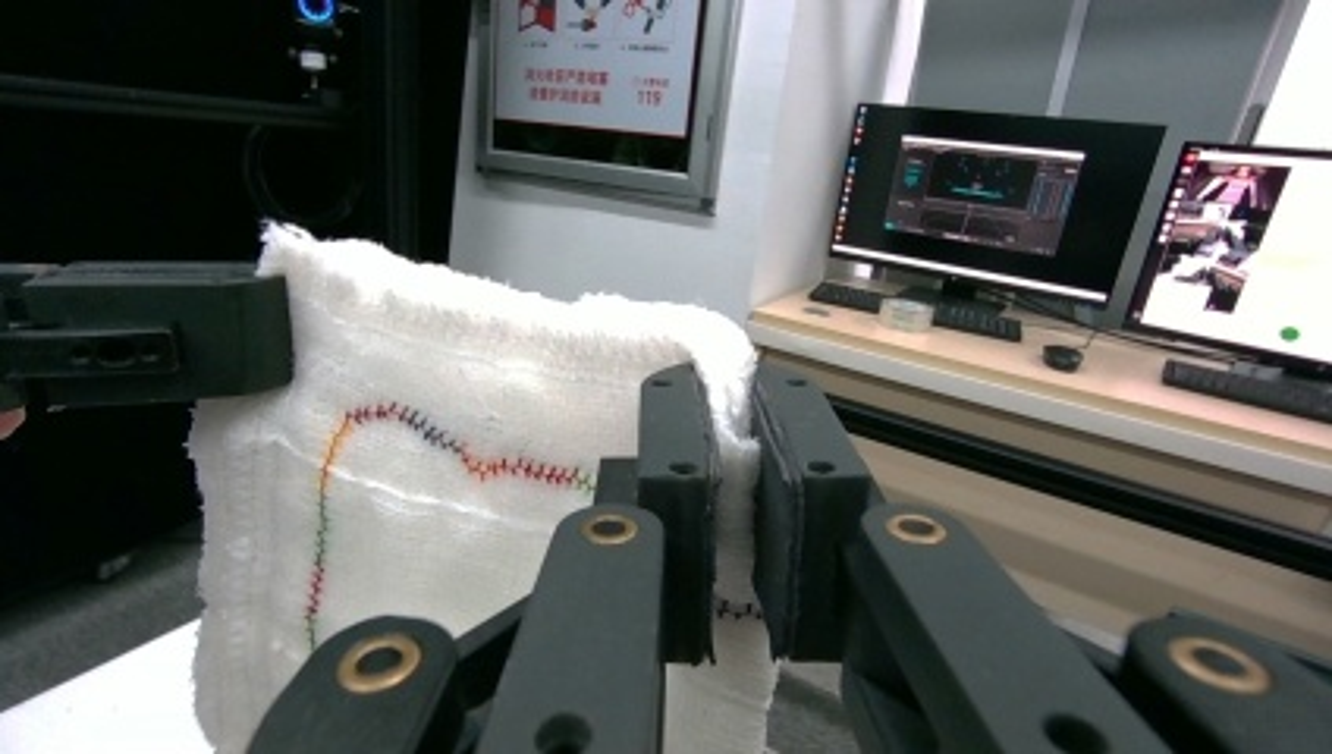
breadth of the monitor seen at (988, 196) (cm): 36
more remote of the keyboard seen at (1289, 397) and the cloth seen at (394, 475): keyboard
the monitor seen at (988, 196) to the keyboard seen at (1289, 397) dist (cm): 64
